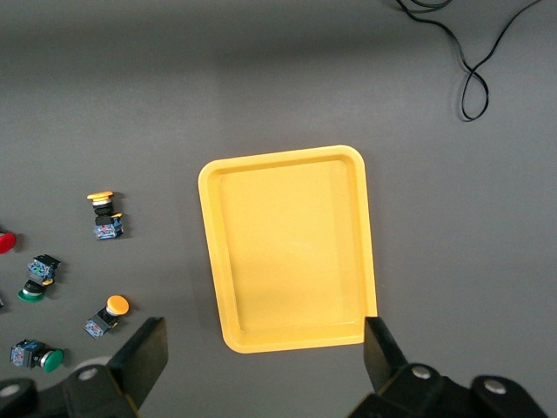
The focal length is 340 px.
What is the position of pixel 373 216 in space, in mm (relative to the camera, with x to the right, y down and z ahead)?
(156, 10, 564)

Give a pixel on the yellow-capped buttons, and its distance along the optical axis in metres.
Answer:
(104, 213), 0.567 metres

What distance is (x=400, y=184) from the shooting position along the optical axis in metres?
0.553

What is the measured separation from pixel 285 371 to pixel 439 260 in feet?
1.117

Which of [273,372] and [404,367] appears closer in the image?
[404,367]

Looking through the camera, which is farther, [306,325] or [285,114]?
[306,325]

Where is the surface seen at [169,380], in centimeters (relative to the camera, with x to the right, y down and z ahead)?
(-21.2, 32.3, 63.5)

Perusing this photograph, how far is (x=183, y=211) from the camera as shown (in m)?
0.581

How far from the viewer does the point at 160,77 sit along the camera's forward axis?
549mm

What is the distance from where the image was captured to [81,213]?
1.946 feet

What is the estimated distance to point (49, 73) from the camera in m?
0.558

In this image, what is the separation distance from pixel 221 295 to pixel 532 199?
539 millimetres

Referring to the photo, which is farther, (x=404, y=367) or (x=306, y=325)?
(x=306, y=325)

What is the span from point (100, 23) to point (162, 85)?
0.459 ft

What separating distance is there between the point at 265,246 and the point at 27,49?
0.514 m

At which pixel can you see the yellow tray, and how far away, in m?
[209, 226], 0.554 m

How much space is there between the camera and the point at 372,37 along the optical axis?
52.2 cm

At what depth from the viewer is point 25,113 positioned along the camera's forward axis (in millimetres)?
570

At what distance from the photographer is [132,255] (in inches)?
23.60
